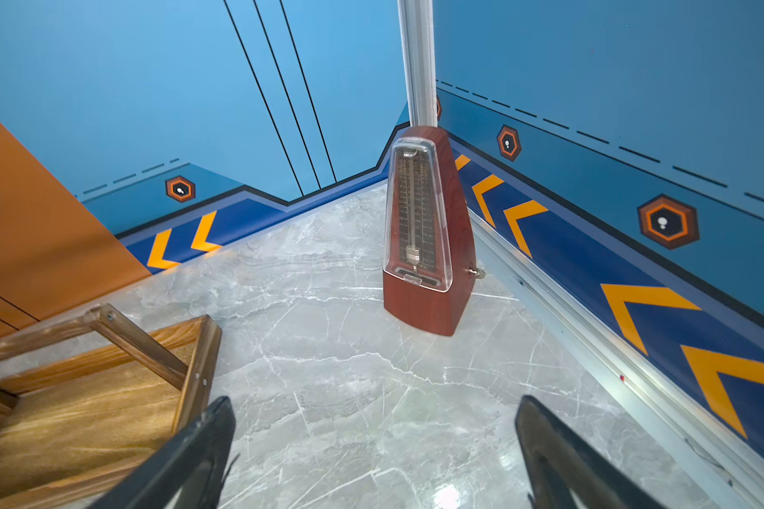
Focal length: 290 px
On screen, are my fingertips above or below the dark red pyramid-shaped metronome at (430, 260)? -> below
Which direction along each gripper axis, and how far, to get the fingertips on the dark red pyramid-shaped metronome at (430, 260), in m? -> right by 0.053 m, down by 0.048 m, forward by 0.185 m
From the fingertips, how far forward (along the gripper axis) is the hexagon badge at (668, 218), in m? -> approximately 0.156 m
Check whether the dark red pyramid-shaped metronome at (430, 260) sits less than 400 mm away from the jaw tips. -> yes
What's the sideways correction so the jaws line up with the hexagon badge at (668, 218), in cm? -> right by 23.6 cm
